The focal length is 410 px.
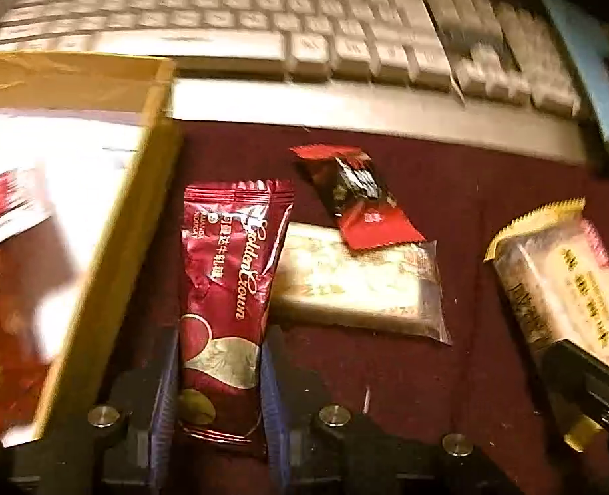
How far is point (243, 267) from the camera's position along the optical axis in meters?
0.12

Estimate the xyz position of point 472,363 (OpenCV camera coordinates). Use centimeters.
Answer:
(7.0, 4.6, 15.2)

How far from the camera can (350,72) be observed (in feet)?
0.70

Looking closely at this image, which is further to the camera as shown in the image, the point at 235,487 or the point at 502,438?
the point at 502,438

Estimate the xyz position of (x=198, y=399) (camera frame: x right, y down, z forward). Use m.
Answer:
(-0.029, 0.044, 0.110)

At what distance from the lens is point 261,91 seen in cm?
20.6

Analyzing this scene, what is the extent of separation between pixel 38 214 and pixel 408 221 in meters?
0.15

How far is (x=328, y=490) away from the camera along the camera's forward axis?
67mm

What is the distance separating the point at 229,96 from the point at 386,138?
8.5 cm

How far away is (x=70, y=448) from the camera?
0.06 metres

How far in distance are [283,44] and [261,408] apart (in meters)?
0.18

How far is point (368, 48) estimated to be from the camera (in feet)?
0.68

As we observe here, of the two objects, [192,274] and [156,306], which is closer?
[192,274]

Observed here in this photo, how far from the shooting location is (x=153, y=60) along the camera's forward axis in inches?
6.06

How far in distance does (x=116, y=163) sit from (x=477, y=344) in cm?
17.7

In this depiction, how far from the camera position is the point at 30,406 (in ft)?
0.33

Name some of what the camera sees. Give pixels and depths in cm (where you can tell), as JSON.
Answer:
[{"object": "clear-wrapped cake", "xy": [360, 284]}, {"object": "red nougat bar", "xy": [227, 301], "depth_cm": 11.5}, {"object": "gold-walled box", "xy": [110, 262], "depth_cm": 11.5}, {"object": "small red-black candy", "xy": [355, 198], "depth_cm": 16.8}]

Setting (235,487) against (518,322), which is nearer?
(235,487)
